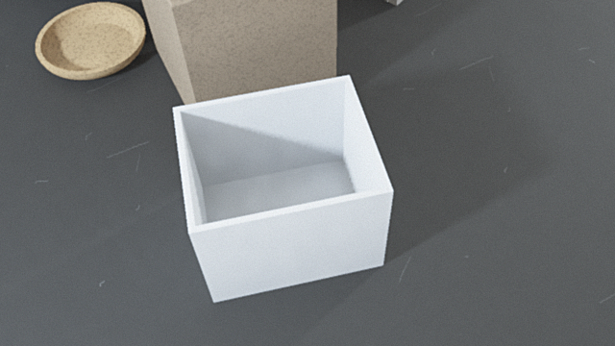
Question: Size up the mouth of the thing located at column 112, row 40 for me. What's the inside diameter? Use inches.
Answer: 2

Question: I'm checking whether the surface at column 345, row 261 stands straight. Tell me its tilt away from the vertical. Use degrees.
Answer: 0

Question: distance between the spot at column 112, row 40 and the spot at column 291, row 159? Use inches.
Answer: 6

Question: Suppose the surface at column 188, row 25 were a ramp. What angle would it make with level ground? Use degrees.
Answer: 90

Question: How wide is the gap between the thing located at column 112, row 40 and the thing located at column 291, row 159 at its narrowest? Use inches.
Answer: 4

